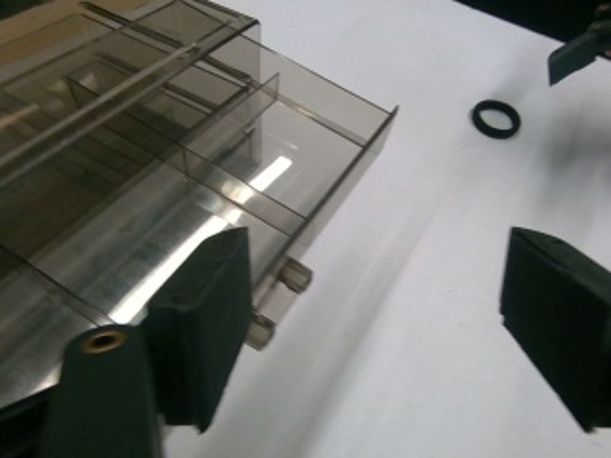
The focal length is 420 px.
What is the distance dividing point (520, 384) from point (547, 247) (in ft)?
0.562

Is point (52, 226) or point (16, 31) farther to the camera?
point (16, 31)

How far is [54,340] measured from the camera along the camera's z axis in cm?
19.7

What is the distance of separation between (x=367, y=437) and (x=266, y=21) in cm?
38.5

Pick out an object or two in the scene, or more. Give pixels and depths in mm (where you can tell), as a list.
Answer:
- box [128,191]: 198 mm
- ring [495,132]

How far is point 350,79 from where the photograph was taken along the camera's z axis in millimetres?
374

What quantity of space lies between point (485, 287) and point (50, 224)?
9.21 inches

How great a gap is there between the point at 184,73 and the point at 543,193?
0.891ft

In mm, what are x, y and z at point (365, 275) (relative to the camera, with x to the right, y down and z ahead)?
(38, 29, 255)

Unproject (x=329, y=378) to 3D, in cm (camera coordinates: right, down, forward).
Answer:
(1.3, 7.8, 21.6)

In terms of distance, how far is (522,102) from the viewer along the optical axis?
1.243ft

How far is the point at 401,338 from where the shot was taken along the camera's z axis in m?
0.231

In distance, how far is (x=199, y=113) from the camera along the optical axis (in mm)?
213

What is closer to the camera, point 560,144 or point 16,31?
point 16,31

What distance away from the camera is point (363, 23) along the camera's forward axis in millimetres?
435

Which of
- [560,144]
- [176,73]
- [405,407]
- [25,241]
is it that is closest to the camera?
[25,241]

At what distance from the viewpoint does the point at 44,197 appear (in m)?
0.159

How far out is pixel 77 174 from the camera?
16.7 centimetres
